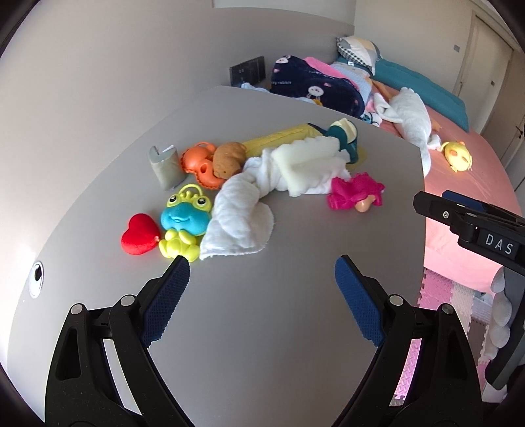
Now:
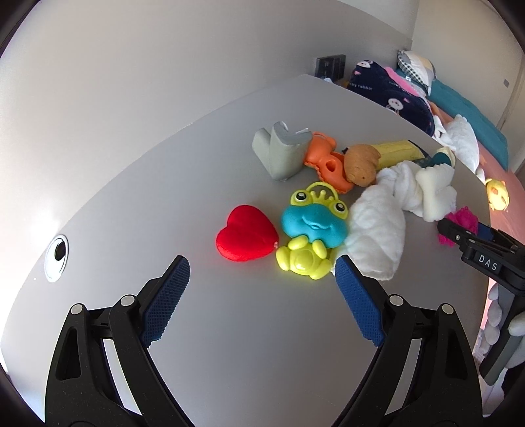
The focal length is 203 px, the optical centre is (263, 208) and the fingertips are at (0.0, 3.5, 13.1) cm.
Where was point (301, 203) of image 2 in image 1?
[172, 204]
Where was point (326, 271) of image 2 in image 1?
[197, 255]
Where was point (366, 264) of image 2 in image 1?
[210, 243]
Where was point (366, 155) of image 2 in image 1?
[226, 152]
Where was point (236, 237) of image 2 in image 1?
[132, 238]
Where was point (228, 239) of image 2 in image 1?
[128, 240]
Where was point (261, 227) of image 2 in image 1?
[146, 227]
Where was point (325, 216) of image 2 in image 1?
[187, 211]
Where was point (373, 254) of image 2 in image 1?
[216, 234]
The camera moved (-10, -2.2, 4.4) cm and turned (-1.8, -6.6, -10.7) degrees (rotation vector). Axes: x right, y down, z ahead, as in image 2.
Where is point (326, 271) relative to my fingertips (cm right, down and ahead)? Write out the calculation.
In image 1: (197, 255)
Lens distortion: too large to triangulate
Depth by eye ≈ 14.7 cm
Right of the camera ≈ 4.9 cm
Down from the camera ≈ 4.9 cm
From the fingertips = (right, down, depth) - fingertips = (4.9, 4.9, 14.7) - (0.0, 3.5, 13.1) = (4.9, 1.4, 1.6) cm
Between the fingers? maybe
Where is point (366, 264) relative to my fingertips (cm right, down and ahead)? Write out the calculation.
In image 1: (210, 243)
Lens distortion: too large to triangulate
Depth by eye ≈ 12.3 cm
Right of the camera ≈ 7.1 cm
Down from the camera ≈ 3.8 cm
From the fingertips = (right, down, depth) - fingertips = (7.1, 3.8, 12.3) - (0.0, 3.5, 13.1) = (7.1, 0.3, -0.8) cm
Between the fingers? no
